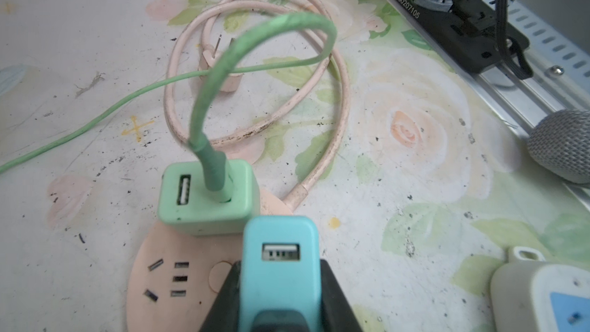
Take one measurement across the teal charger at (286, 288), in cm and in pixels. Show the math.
True size: about 2.6 cm
Endpoints: (239, 288), (321, 288)
Size in the image = 321 - 239 = 82 px
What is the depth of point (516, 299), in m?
0.132
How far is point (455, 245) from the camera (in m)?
0.162
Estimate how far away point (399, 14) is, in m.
0.258
